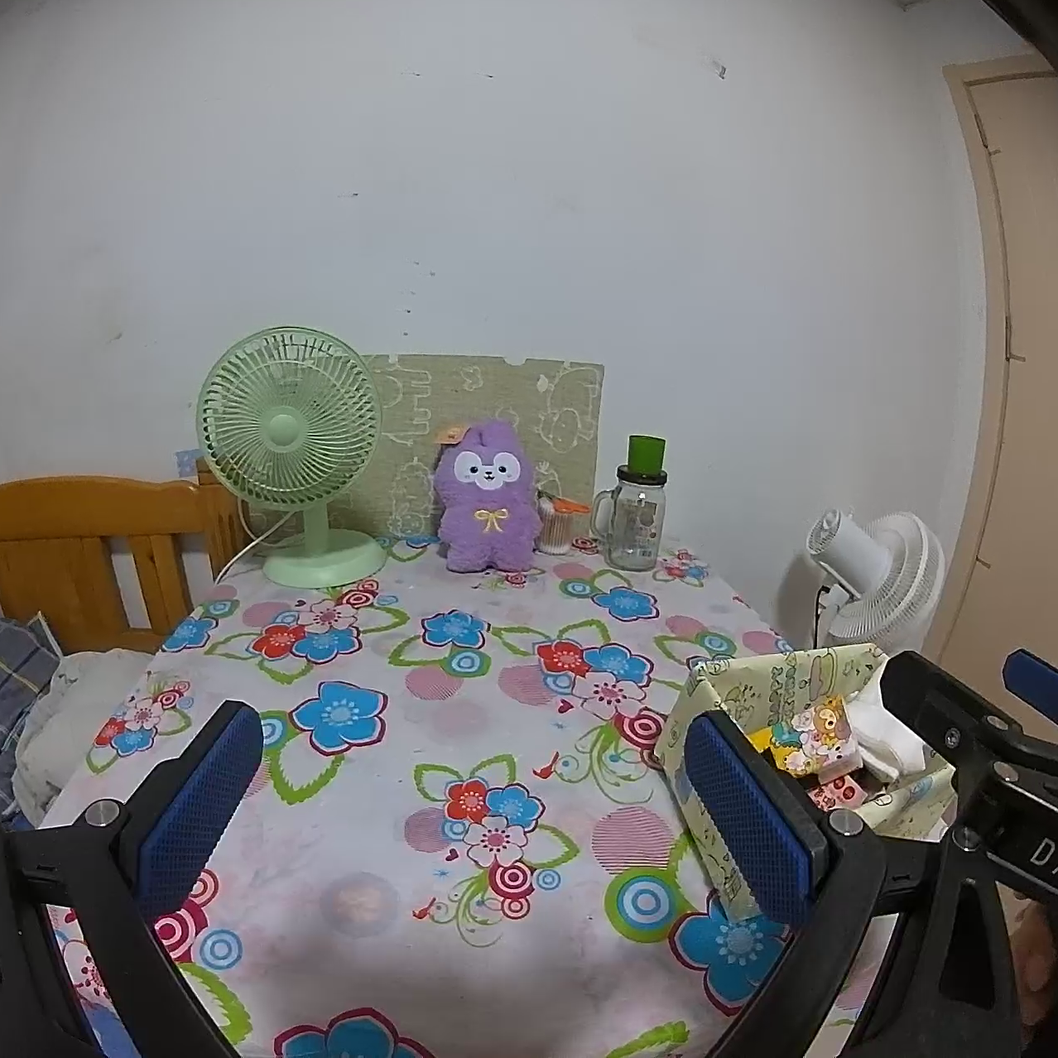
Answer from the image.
Numbering them 1 and 2 from the right in this photo, which gets number 1, the green desk fan or the purple plush toy?
The purple plush toy
Turn this picture through a full turn: is the wooden headboard at (44, 536) then on the left or right of it?
Left
Claim one: the green desk fan sits left of the green lid. Claim two: the green desk fan sits right of the green lid. Which claim is false, the first claim or the second claim?
The second claim
The gripper is over the green lid and must go to the purple plush toy. Which way across the image should it move, left or right?
Left
Which side should I shove the wooden headboard at (44, 536) from, right or left, so it slides out of the frame across the more distant side edge?
Left
